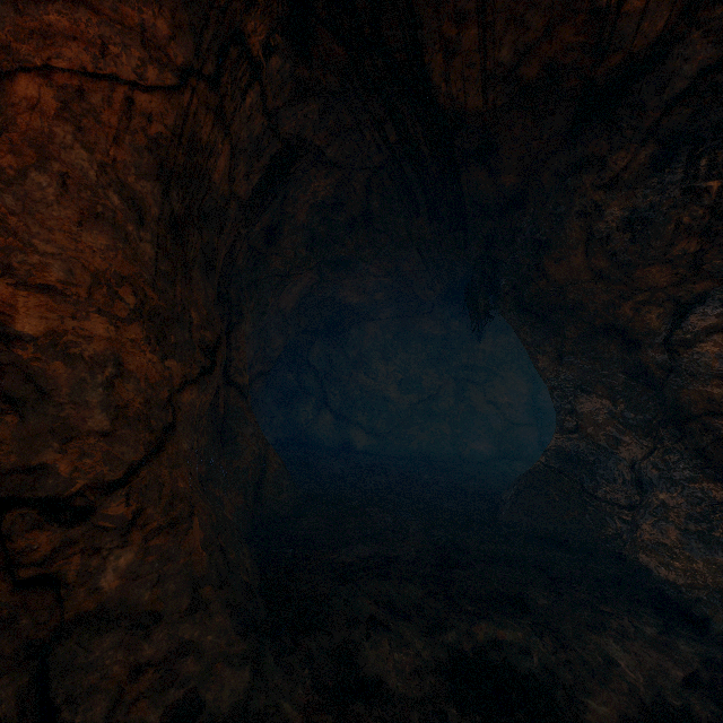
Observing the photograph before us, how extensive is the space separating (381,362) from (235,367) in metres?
6.65

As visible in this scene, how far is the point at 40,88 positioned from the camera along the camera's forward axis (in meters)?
1.93

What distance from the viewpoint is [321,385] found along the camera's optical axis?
10938mm

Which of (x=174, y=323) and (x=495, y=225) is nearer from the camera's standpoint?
(x=174, y=323)

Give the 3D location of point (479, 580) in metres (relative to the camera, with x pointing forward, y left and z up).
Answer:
(3.33, -1.09, -2.01)

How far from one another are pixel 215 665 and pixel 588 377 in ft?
18.6

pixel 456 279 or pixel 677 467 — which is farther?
pixel 456 279

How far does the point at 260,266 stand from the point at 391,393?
21.9ft

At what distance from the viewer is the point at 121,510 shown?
6.58 feet

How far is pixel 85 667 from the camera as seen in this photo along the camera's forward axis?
1806 millimetres

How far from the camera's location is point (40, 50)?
1901mm

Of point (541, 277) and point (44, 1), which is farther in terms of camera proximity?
point (541, 277)

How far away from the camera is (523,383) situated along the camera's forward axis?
11766mm

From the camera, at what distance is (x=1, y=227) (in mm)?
1855

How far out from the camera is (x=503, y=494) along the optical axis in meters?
6.31

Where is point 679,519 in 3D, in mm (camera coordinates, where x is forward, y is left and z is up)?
(3773, -3319, -1645)

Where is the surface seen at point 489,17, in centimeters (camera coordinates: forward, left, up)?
(257, -91, 245)

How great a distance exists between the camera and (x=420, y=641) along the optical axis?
2.55 meters

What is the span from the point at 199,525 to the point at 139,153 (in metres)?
2.41

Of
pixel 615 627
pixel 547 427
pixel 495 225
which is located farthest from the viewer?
pixel 547 427

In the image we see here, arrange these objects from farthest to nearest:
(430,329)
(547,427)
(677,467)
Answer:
1. (547,427)
2. (430,329)
3. (677,467)

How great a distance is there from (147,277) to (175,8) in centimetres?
161

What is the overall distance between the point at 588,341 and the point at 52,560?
614 centimetres
